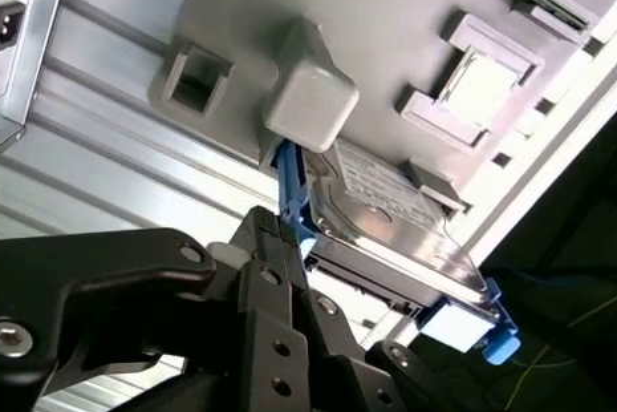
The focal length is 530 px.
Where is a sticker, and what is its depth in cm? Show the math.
Location: (384, 188)
Edges: (341, 165), (437, 219)
Span in pixels = √((437 − 341)² + (219 − 165)²) = 110 px
Actual span ≈ 6.2 cm
Distance = focal length × actual span / span in pixels = 530 × 6.2 / 110 = 29.9 cm
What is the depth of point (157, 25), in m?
0.319
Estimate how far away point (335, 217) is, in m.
0.228
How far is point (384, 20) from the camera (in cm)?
30.4
